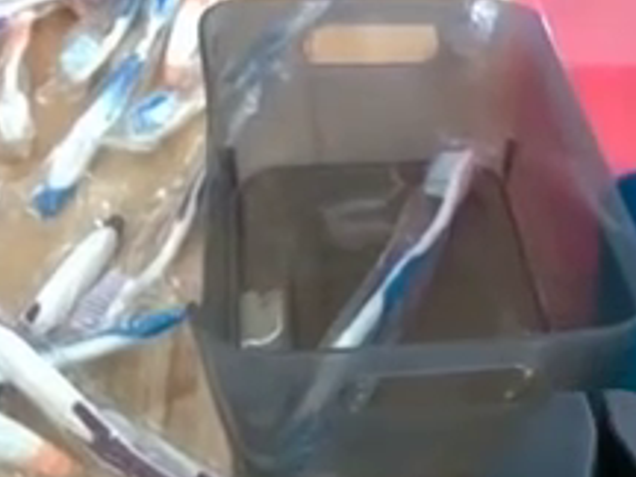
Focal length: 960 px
- Is the surface at x=89, y=148 nearer the camera than the grey bin at x=410, y=316, or is it the reverse? Tell me briefly.
- Should be the grey bin at x=410, y=316.
- How far does the camera sit from the surface at x=204, y=210? Tell me briefly.
- 39.0 centimetres, roughly.
- distance camera the surface at x=228, y=119
Tell me briefly.
- I'd say 42.3 centimetres.
- is the surface at x=4, y=22 closer than 30 centimetres to the camera
- no
- How far is the surface at x=204, y=210 from the grey bin at x=410, y=316? Tell me briefly.
- I'd say 9.0 centimetres.
